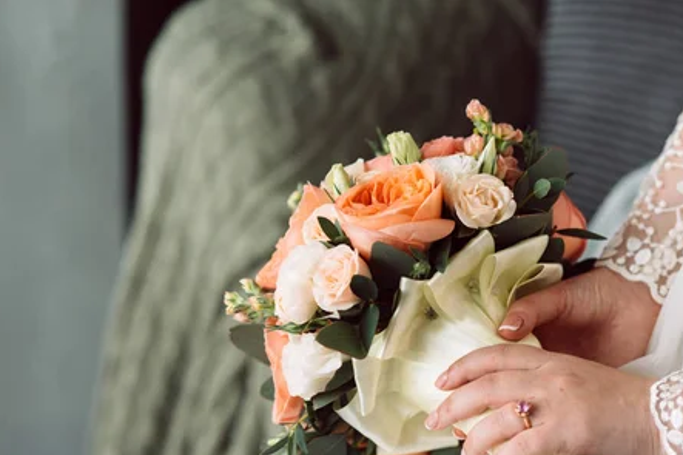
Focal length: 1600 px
(1) What's the orange rose at (395, 210)'s width?
A. 147mm B. 70mm
Solution: B
(2) From the camera, how far is the orange rose at (395, 210)?
A. 585mm B. 1076mm C. 319mm
Solution: B
